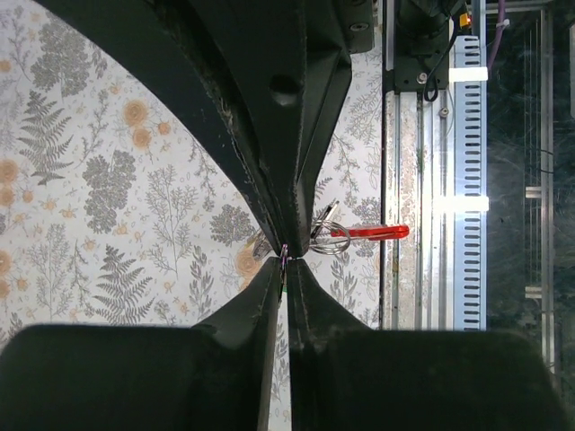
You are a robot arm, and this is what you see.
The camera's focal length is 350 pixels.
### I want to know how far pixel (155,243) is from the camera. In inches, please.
20.4

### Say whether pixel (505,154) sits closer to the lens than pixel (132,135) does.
Yes

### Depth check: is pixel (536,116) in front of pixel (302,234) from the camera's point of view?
No

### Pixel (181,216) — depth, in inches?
20.2

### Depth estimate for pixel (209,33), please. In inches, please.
3.0

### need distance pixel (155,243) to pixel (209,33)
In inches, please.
19.0

